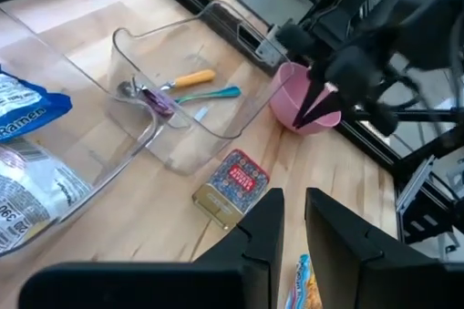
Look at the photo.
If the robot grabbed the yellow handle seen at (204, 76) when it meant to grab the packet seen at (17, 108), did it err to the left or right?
right
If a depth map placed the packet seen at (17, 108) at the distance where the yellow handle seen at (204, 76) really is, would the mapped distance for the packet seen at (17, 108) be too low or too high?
too high
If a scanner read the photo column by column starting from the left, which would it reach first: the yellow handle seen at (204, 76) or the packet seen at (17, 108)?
the packet
